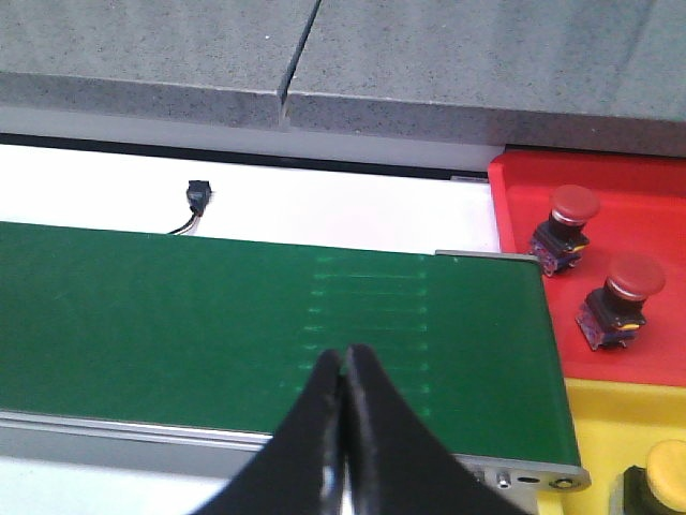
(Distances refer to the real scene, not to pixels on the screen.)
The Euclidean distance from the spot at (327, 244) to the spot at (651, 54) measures 40 cm.
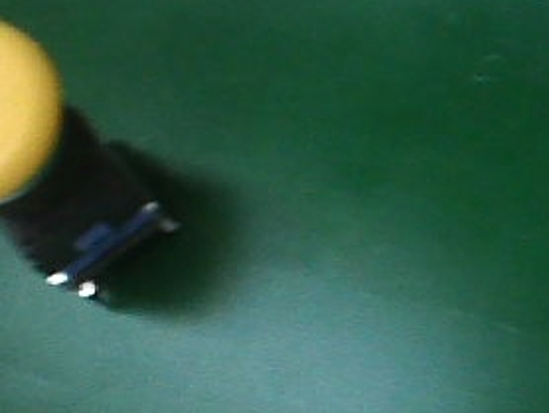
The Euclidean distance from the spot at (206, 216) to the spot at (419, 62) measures 7 cm.
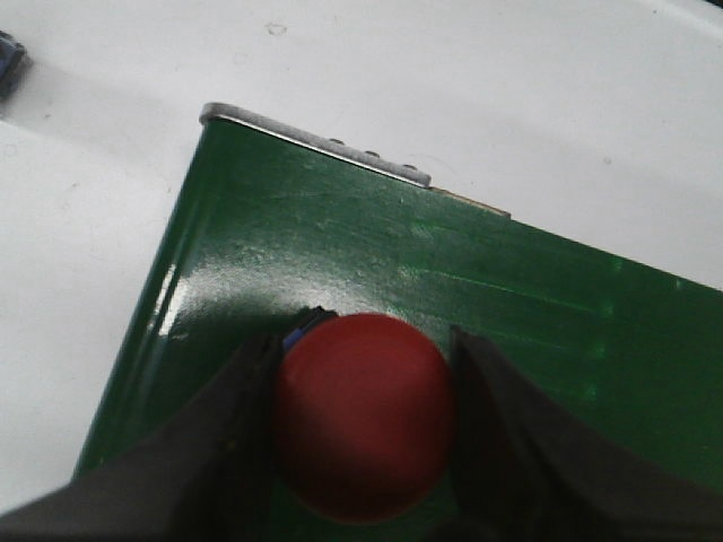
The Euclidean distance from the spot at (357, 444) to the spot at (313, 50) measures 21 cm.
